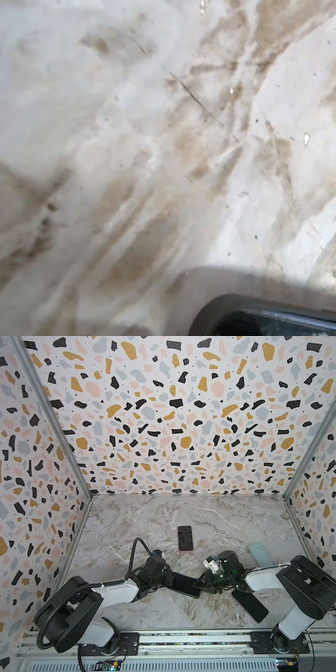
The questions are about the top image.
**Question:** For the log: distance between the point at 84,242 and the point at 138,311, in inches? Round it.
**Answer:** 1 in.

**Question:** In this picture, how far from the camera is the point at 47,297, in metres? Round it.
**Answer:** 0.09 m.

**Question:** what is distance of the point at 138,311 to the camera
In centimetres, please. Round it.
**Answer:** 10 cm.

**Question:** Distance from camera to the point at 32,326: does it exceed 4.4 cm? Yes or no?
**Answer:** Yes.

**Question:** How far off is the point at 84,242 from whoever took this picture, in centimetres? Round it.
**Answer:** 9 cm.

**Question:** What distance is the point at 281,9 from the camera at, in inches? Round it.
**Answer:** 5 in.

